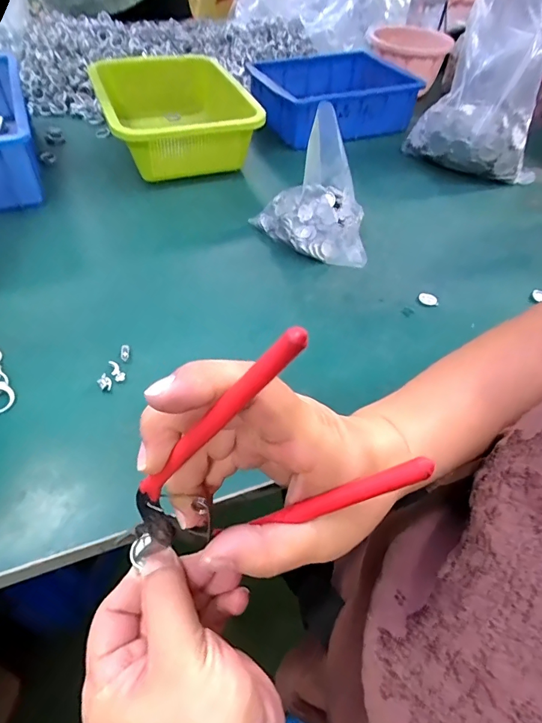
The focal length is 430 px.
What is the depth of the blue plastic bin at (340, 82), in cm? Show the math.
Endpoints: (258, 102), (424, 83)
Physical size: about 26.5 cm
Apparent size = sqrt((424 - 258)^2 + (102 - 83)^2) = 167 px
Depth = focal length * physical size / apparent size = 430 * 26.5 / 167 = 68.2 cm
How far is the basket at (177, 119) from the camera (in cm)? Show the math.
Endpoints: (103, 114), (265, 114)
Physical size: about 22.5 cm
Apparent size = 265 - 103 = 162 px
Depth = focal length * physical size / apparent size = 430 * 22.5 / 162 = 59.7 cm
